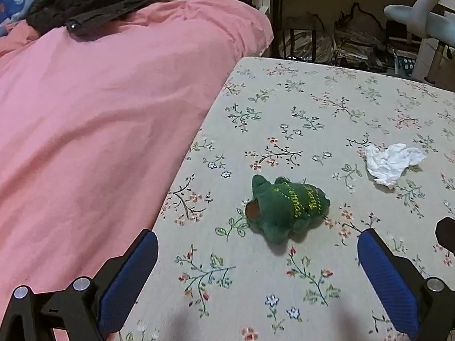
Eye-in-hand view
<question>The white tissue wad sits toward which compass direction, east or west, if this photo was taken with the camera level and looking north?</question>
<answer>east</answer>
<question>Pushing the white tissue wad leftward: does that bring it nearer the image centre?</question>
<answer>yes</answer>
